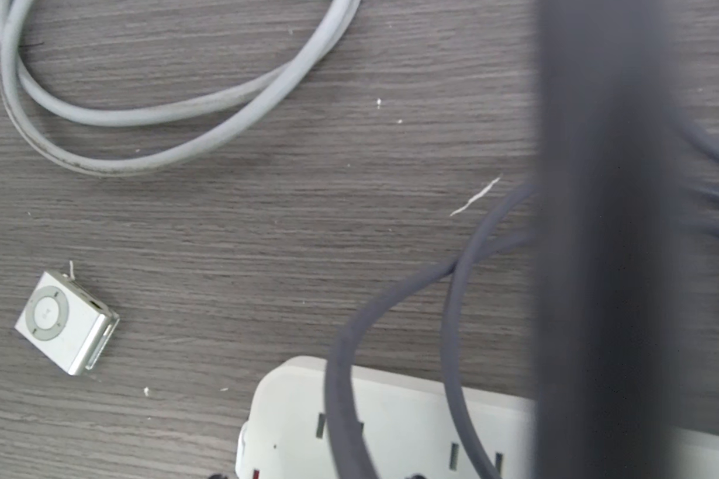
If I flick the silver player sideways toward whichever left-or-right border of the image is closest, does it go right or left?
left

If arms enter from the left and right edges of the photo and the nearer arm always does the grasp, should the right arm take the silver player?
no

